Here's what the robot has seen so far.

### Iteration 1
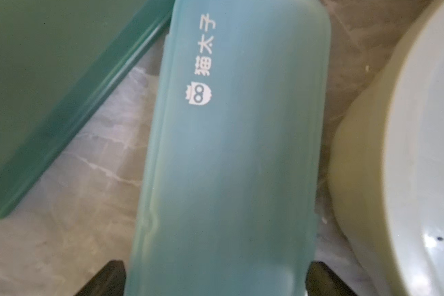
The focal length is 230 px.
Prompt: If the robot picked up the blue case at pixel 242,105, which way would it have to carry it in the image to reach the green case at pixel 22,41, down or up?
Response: up

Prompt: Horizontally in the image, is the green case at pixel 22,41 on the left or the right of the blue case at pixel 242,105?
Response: left

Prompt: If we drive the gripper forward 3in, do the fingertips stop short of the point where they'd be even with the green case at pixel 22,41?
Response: no


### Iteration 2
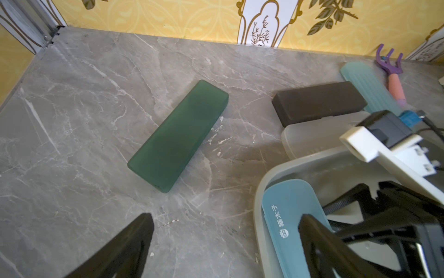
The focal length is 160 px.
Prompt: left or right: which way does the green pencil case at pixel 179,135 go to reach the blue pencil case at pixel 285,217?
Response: right


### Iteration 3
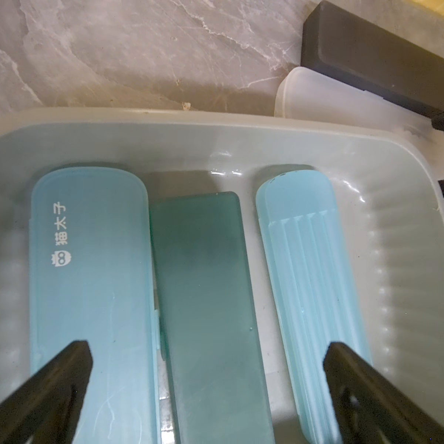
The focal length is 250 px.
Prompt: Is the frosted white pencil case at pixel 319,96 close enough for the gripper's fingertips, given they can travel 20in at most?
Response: yes

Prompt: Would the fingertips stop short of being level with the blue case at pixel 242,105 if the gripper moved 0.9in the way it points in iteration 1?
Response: yes

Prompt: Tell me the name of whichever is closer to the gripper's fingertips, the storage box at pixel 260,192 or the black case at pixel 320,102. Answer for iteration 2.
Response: storage box

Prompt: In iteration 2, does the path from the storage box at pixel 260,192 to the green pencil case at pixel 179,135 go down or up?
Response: up

